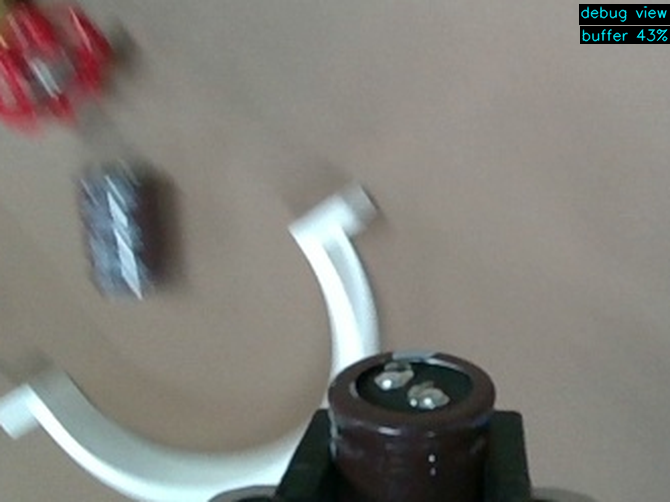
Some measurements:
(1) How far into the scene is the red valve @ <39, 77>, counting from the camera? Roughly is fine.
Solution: 31 centimeters.
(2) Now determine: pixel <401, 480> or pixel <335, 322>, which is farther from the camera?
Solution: Pixel <335, 322>.
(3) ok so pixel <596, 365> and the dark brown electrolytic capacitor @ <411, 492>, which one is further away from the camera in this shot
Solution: Pixel <596, 365>.
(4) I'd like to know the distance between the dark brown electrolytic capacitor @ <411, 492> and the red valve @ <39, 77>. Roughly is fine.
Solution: 24 centimeters.
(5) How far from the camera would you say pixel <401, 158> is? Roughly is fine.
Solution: 31 centimeters.
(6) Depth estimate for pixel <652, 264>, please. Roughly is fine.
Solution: 29 centimeters.
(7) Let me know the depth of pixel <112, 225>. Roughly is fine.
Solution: 33 centimeters.
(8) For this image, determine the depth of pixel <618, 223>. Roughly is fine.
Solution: 29 centimeters.
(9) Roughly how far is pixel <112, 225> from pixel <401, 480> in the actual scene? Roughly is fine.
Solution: 22 centimeters.
